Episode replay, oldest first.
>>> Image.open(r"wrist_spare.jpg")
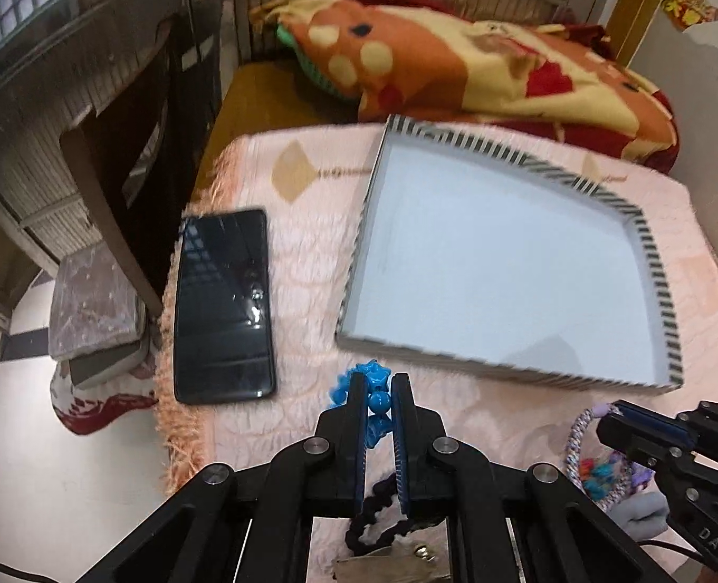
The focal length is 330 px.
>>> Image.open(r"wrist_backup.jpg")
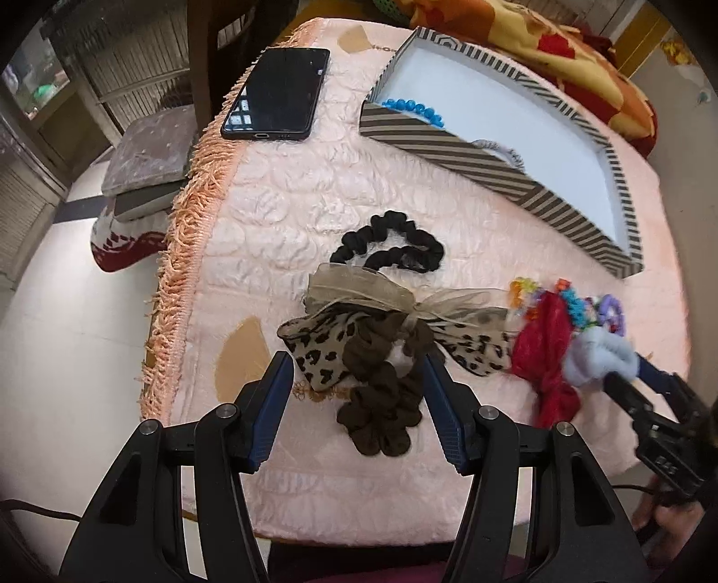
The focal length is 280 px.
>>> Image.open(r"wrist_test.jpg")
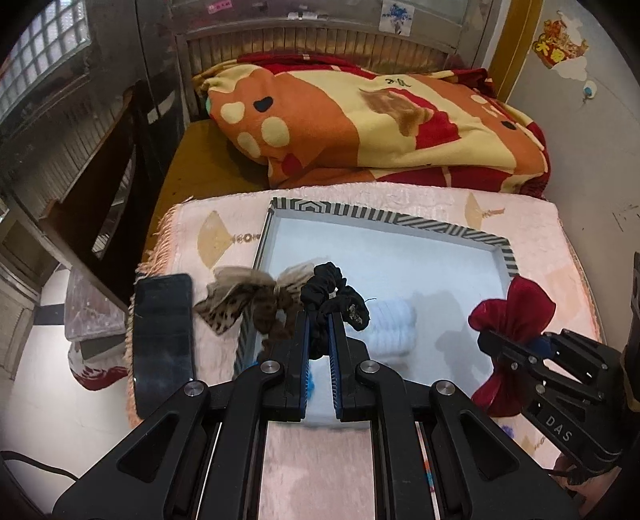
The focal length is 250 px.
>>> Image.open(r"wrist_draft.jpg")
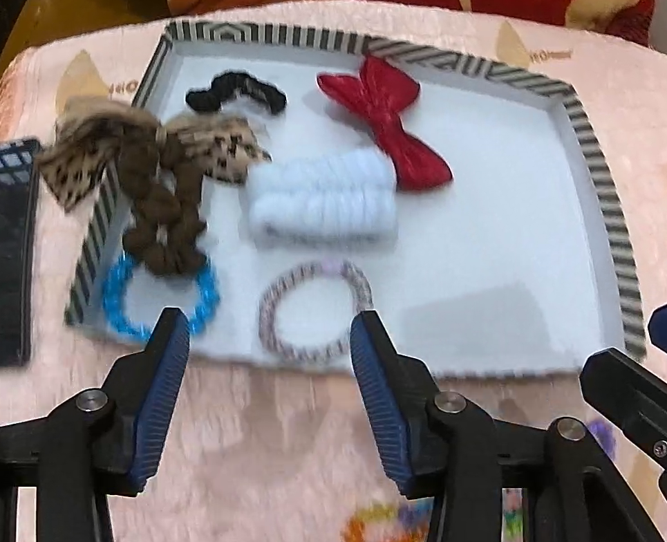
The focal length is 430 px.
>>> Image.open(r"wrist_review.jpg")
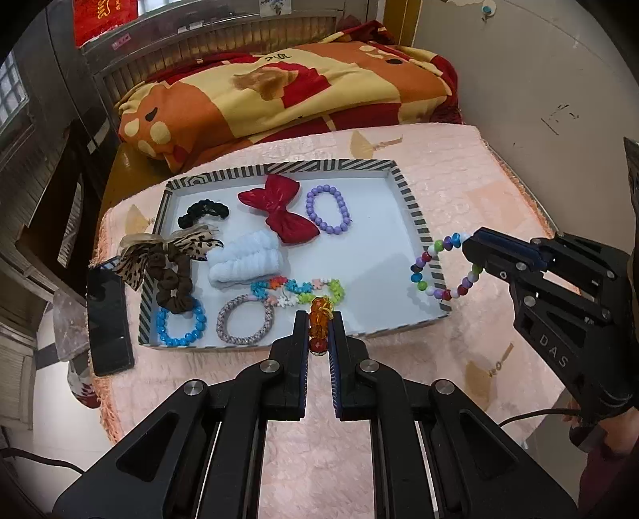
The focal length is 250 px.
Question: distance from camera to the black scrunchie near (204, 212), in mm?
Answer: 282

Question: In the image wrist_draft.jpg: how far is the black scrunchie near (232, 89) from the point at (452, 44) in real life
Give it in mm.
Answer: 199

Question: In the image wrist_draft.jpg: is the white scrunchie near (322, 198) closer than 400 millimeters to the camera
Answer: Yes

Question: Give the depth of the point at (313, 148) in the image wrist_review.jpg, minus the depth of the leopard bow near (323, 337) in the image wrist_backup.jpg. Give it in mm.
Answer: 202

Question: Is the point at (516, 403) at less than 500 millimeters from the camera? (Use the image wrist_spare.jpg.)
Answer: Yes

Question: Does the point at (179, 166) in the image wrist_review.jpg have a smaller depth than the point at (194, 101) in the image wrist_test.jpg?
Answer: Yes

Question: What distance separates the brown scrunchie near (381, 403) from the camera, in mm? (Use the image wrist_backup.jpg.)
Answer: 132

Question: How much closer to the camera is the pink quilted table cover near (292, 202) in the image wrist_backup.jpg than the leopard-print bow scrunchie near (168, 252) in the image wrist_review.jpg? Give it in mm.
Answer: 68

